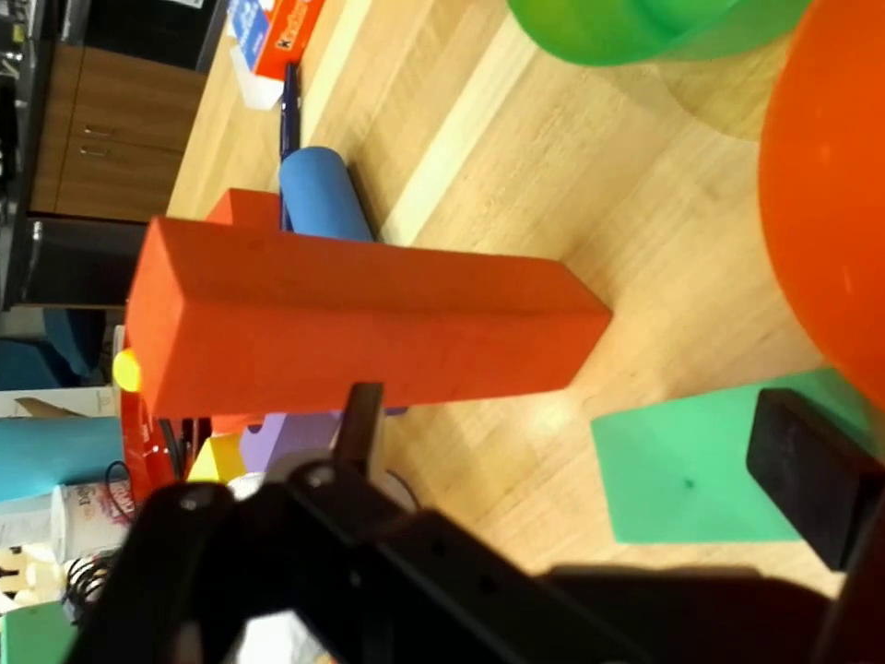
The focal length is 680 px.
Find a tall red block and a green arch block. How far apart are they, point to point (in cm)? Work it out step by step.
Tall red block: pixel (372, 324), depth ≈ 17.3 cm
Green arch block: pixel (677, 469), depth ≈ 19.2 cm
Difference in the image plane ≈ 9.4 cm
Depth difference = 19.2 − 17.3 = 1.9 cm
Total distance = √(difference in the image plane² + depth difference²) = √(9.4² + 1.9²) = 9.6 cm
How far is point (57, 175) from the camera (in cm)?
311.8
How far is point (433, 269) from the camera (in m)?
0.204
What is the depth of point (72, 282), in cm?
371.9
